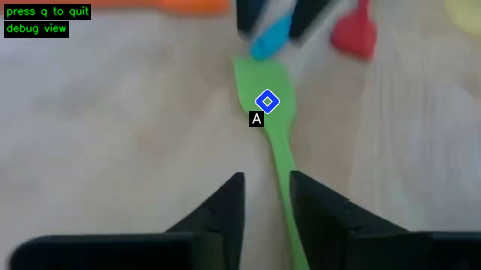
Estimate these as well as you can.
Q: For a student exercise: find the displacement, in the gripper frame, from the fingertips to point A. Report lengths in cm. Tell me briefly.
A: Head 0.7 cm right, 2.1 cm up and 6.9 cm forward.
